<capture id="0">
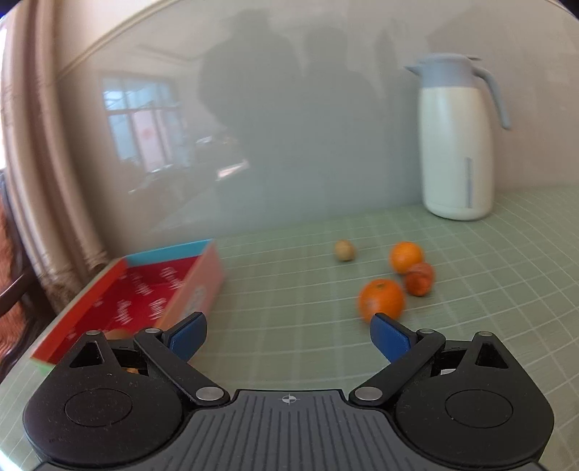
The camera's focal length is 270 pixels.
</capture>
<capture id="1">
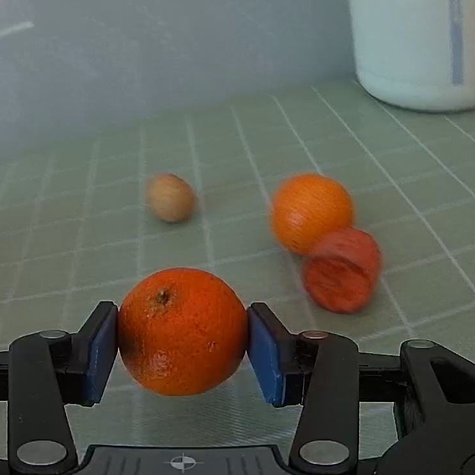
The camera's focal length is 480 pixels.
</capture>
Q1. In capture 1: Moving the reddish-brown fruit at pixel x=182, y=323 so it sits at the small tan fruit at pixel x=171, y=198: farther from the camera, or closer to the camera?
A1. farther

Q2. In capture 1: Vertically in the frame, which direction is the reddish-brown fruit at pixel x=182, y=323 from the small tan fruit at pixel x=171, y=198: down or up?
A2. down

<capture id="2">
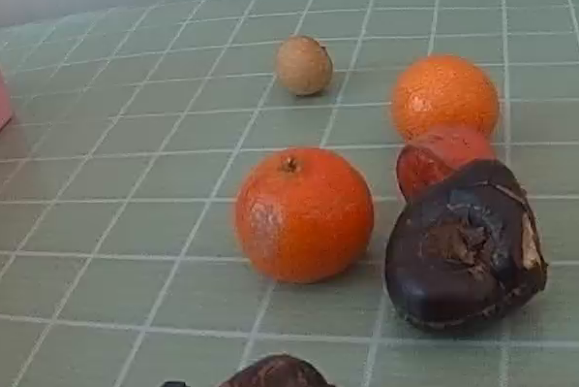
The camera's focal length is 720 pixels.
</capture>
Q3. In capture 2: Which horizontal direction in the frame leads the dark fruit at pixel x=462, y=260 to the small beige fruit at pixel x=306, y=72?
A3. left

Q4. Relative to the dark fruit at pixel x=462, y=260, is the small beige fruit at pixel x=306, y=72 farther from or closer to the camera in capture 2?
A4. farther

